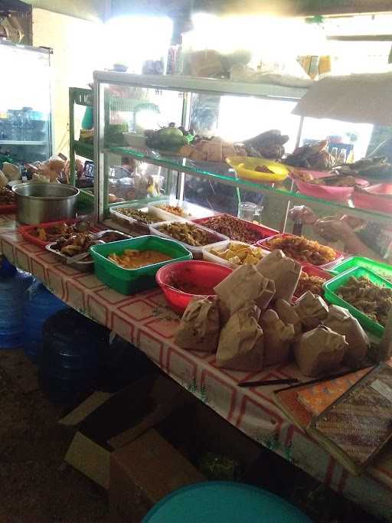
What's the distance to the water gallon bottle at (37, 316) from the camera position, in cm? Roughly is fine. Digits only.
224

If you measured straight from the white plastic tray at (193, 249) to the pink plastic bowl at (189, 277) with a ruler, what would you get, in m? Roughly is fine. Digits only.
0.18

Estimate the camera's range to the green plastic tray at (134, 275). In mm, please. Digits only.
1667

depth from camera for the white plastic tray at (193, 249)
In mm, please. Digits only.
1871

